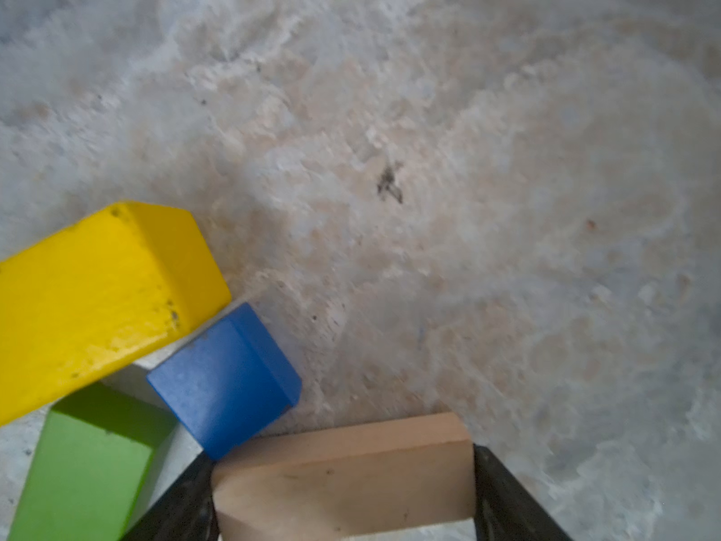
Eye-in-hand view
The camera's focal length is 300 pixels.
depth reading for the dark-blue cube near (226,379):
0.077 m
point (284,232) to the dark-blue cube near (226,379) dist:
0.041 m
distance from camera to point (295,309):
0.093 m
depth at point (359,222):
0.092 m
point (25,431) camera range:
0.088 m
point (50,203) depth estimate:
0.083 m
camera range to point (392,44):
0.089 m
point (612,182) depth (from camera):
0.099 m
